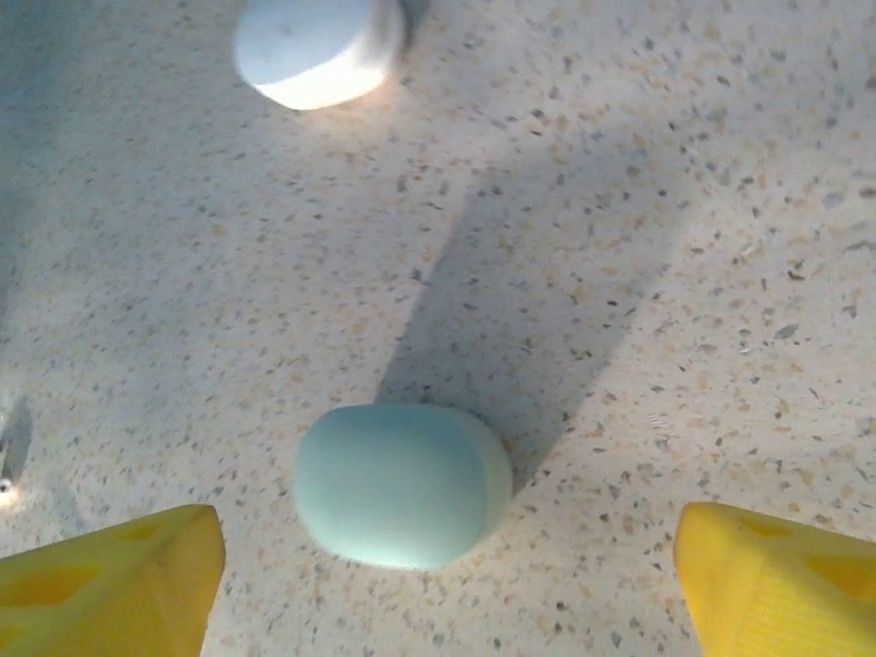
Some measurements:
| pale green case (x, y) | (401,482) |
